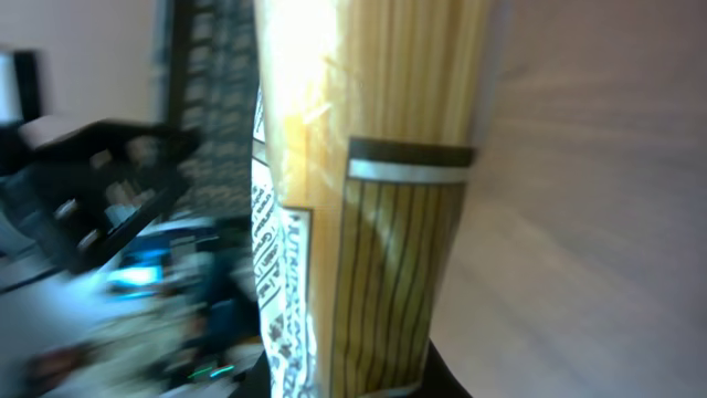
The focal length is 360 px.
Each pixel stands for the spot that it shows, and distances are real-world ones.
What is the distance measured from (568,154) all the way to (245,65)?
0.382 meters

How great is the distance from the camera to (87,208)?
0.199 meters

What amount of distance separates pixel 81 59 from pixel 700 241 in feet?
2.882

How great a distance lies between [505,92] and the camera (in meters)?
0.323

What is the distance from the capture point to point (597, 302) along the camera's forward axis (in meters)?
0.248

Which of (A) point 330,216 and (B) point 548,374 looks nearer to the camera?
(A) point 330,216

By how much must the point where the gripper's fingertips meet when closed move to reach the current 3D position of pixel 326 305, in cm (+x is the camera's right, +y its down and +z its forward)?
(-0.4, -1.7, -3.4)

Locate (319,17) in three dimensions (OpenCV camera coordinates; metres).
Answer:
(-0.005, -0.029, 0.057)

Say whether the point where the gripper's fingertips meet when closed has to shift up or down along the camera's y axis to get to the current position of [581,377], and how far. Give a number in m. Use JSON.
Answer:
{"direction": "down", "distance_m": 0.093}

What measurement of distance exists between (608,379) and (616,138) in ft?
0.536

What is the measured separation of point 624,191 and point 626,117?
0.050 metres

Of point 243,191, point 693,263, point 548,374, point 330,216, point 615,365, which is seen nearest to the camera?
point 330,216

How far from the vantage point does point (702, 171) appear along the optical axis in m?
0.206

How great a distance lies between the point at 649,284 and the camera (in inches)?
8.80

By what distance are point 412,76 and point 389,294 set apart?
0.036m

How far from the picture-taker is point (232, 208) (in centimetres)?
55.9

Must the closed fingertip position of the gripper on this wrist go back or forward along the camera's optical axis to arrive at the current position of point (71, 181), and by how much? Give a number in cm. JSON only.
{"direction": "forward", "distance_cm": 10.1}

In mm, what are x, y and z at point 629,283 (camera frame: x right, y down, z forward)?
(183, 56, 233)

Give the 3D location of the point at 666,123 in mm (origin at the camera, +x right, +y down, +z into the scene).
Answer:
(197, -46, 221)

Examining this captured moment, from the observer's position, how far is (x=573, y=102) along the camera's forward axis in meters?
0.271

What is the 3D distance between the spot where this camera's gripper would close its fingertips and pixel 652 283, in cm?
22.9

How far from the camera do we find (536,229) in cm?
29.0

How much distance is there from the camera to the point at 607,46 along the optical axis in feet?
0.830

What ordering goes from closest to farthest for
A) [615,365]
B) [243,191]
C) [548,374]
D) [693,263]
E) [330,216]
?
[330,216] → [693,263] → [615,365] → [548,374] → [243,191]

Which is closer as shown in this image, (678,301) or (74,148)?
(678,301)

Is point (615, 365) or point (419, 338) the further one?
point (615, 365)

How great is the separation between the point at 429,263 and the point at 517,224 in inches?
10.79
